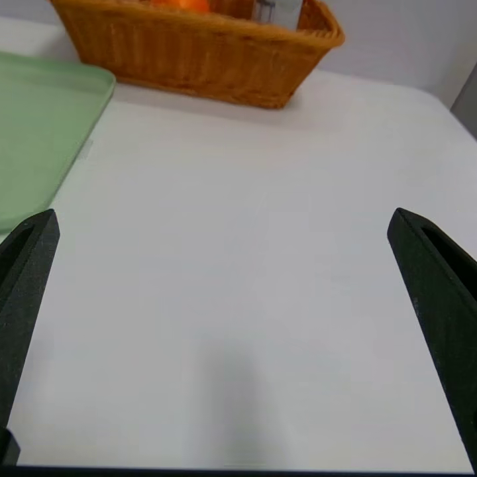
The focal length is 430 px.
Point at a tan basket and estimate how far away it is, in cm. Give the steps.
Pixel: (218, 57)
Edges: (79, 53), (325, 53)
Apparent size = 325 - 79 = 246 px
Physical size ~ 24.4 cm
Distance from the camera = focal length * physical size / apparent size = 430 * 24.4 / 246 = 42.7 cm
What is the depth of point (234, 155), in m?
0.377
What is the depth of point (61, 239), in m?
0.269
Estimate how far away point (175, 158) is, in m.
0.360
